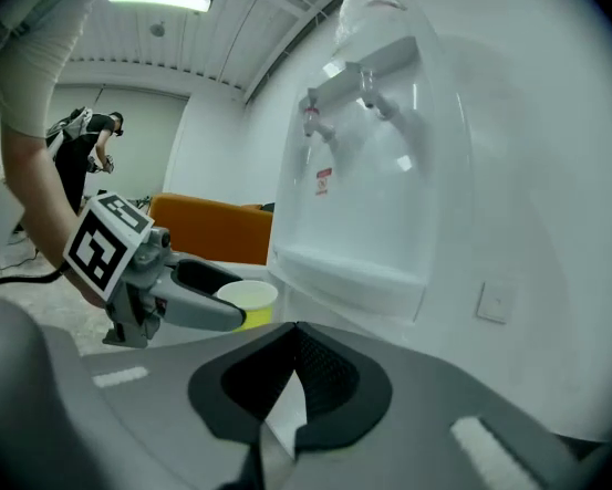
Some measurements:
What is the depth value of pixel (x=251, y=129), in mm?
Answer: Roughly 1989 millimeters from the viewpoint.
What is the depth value of the cup near (x=250, y=296), in mm?
Answer: Roughly 185 millimeters from the viewpoint.
What is the depth value of pixel (x=414, y=239), in mm?
Answer: Roughly 152 millimeters from the viewpoint.
What is the depth value of pixel (x=269, y=150), in mm?
Answer: Roughly 1404 millimeters from the viewpoint.
